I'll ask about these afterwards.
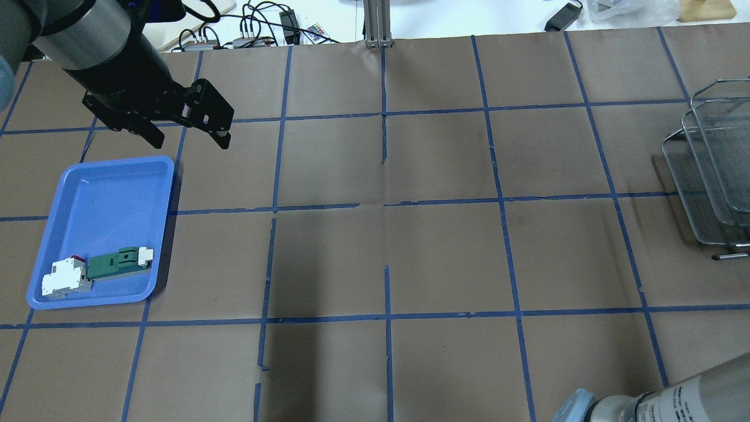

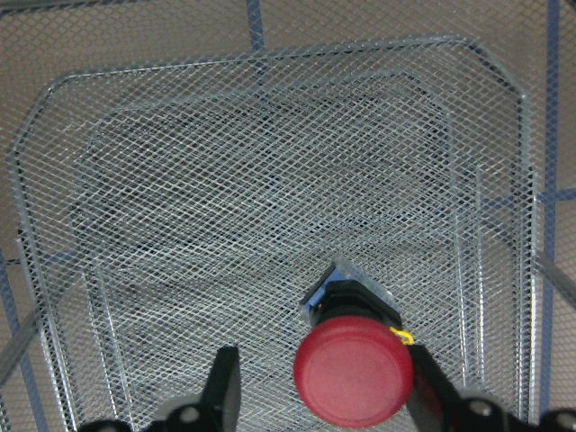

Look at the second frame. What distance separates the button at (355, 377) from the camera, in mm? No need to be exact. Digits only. 136
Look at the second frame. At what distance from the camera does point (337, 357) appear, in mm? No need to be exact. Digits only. 135
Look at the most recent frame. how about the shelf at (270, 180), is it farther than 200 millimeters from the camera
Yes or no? yes
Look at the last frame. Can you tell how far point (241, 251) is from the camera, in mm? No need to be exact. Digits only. 313
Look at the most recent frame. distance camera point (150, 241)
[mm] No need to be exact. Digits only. 307
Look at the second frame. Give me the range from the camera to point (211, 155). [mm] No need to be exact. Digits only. 307
